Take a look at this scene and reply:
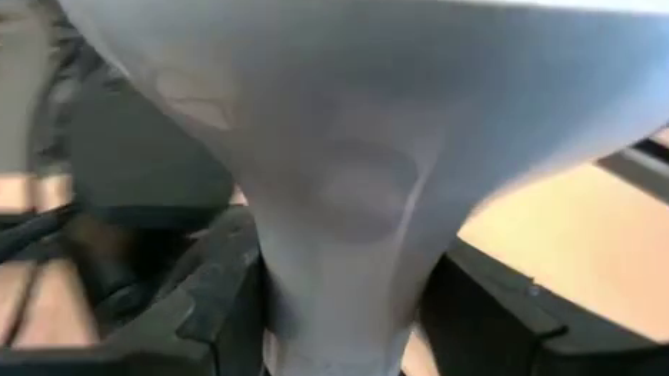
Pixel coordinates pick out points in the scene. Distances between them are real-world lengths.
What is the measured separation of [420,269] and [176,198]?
100mm

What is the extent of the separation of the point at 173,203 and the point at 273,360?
0.240ft

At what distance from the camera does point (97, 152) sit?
0.14 meters

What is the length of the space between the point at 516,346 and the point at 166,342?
0.05 meters

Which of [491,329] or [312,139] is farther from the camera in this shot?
[491,329]

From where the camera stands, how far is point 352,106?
0.162ft

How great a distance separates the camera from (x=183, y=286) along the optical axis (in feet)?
0.24

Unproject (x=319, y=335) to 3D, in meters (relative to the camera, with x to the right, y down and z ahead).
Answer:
(-0.003, 0.027, 0.086)

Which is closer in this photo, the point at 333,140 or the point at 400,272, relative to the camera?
the point at 333,140

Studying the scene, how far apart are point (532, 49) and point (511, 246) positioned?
0.66m

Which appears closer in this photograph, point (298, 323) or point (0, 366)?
point (0, 366)

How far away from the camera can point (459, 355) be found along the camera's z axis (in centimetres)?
8.5

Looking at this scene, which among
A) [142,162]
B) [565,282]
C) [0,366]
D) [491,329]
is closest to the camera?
[0,366]

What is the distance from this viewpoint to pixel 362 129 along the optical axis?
0.05m

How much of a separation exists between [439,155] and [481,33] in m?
0.01

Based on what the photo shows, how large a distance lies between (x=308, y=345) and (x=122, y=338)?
0.132 ft

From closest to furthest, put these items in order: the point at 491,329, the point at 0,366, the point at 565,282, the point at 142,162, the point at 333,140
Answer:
the point at 0,366
the point at 333,140
the point at 491,329
the point at 142,162
the point at 565,282

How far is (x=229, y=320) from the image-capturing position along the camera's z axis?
64mm

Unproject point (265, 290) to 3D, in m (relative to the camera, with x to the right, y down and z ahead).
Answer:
(-0.013, 0.020, 0.089)

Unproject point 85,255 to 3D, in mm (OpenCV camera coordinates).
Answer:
(-101, 27, 180)

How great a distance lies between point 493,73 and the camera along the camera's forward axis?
0.152 feet

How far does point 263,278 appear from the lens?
0.09 metres

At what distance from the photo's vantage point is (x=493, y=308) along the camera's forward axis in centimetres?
7.2
